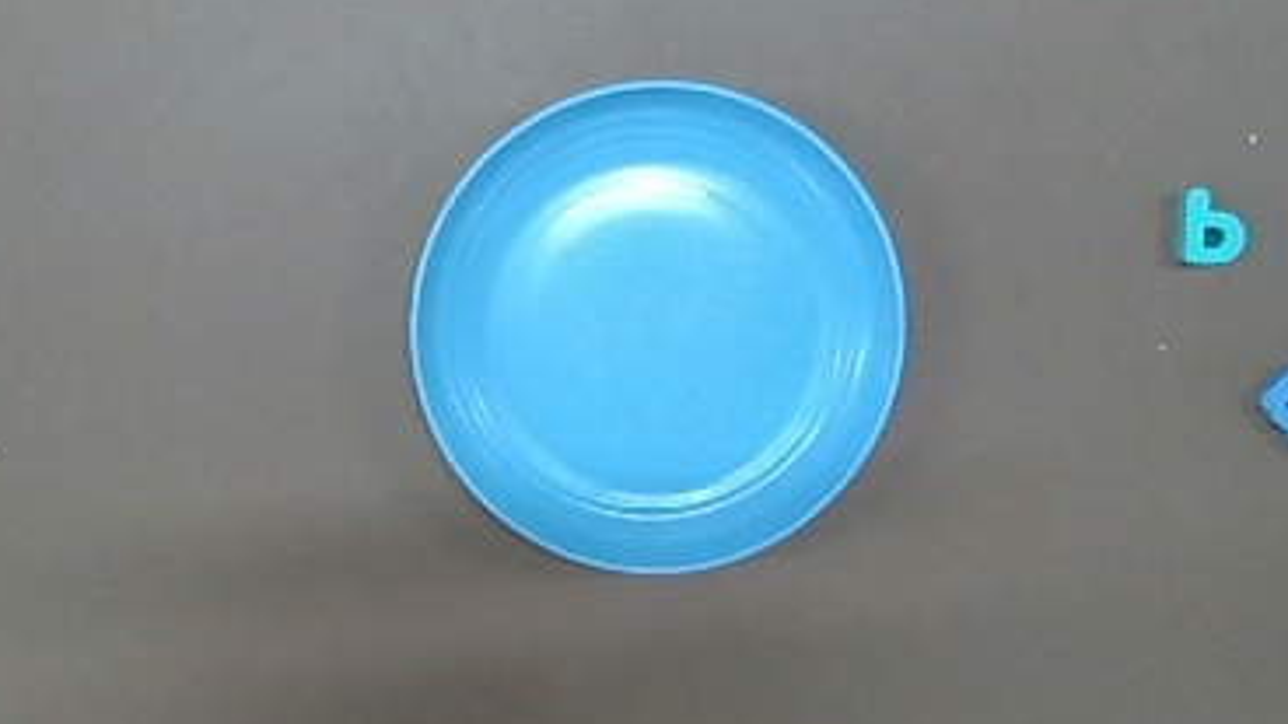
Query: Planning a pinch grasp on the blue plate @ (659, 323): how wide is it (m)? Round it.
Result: For the blue plate @ (659, 323), the width is 0.20 m.
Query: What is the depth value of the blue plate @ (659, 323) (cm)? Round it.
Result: Looking through the camera, the blue plate @ (659, 323) is about 56 cm away.
